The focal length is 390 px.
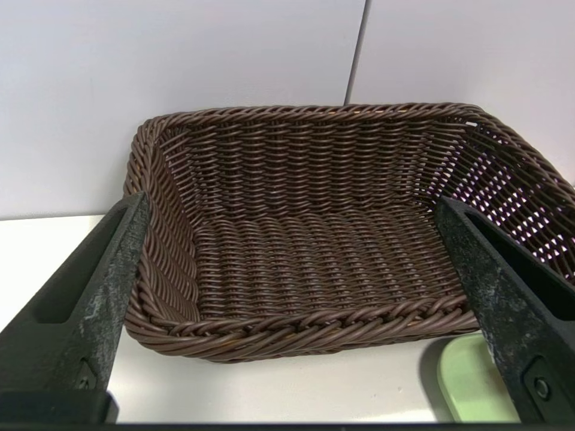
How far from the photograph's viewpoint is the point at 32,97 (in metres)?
0.274

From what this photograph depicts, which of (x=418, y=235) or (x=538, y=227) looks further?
(x=418, y=235)

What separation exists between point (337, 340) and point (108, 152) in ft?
0.810

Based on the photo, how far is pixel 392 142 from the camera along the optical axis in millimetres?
346

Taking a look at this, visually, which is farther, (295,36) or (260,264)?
(260,264)

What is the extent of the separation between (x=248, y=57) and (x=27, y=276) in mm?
252

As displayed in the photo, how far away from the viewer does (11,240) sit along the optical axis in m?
0.328

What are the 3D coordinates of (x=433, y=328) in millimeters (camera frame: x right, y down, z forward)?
(72, 56, 196)

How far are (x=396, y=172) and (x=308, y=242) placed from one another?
10.7 cm

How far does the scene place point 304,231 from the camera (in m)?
0.349

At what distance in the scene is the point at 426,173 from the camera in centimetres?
37.2

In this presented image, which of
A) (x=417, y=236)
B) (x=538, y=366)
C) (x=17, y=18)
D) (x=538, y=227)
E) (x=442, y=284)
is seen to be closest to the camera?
(x=538, y=366)

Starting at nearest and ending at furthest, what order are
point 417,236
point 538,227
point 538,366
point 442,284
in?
point 538,366 → point 538,227 → point 442,284 → point 417,236

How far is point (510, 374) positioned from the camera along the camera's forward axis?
88 mm

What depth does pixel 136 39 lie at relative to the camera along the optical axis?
0.262 m

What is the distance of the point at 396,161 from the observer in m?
0.358

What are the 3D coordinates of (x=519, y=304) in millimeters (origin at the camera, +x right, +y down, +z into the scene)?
(49, 19, 84)

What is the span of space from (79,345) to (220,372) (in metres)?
0.213

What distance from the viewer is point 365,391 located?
26.5cm

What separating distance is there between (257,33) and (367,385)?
259mm

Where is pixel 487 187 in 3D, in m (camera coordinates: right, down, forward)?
(0.165, -0.023, 0.330)

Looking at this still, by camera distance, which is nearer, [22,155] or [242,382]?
[242,382]

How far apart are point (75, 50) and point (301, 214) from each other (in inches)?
8.79
